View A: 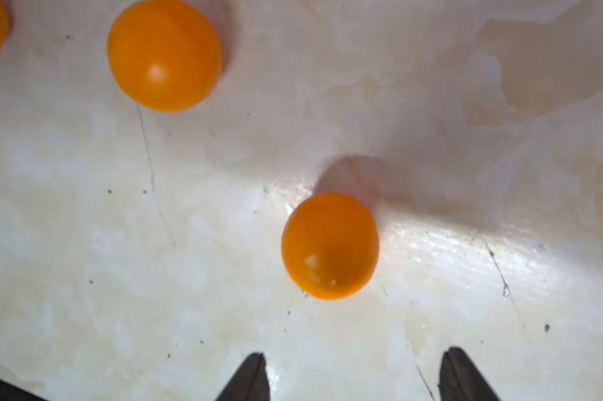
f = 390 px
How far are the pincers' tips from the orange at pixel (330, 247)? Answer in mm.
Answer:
34 millimeters
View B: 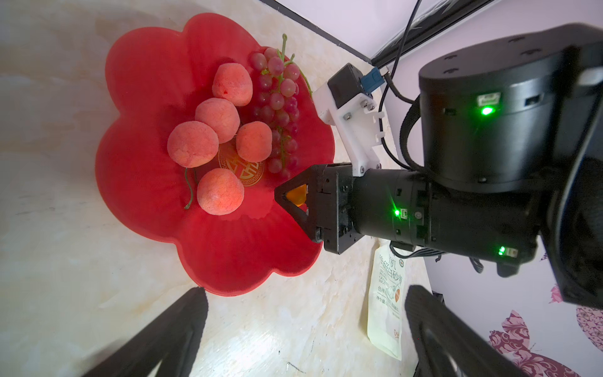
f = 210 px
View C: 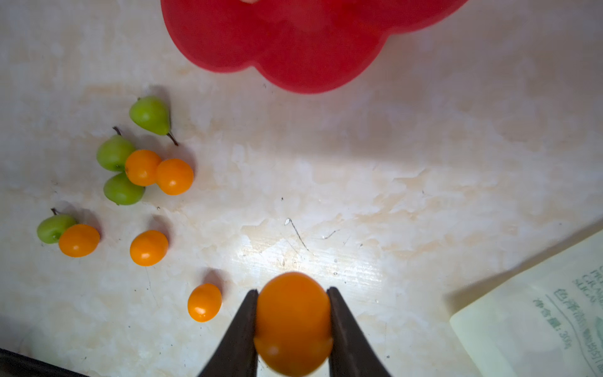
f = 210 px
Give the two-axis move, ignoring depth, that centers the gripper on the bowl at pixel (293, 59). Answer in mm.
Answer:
2 millimeters to the right, then 91 millimeters up
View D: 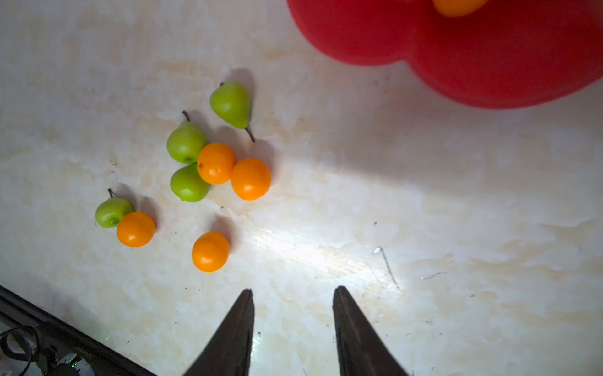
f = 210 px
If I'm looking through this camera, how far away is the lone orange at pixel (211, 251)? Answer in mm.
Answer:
185 millimeters
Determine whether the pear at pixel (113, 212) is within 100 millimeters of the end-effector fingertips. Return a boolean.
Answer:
false
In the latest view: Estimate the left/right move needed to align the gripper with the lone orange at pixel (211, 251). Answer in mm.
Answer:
71 millimeters to the left
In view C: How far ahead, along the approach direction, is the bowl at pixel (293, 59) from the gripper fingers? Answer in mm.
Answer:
113 millimeters
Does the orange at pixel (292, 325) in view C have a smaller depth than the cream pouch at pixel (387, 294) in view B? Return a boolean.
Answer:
true
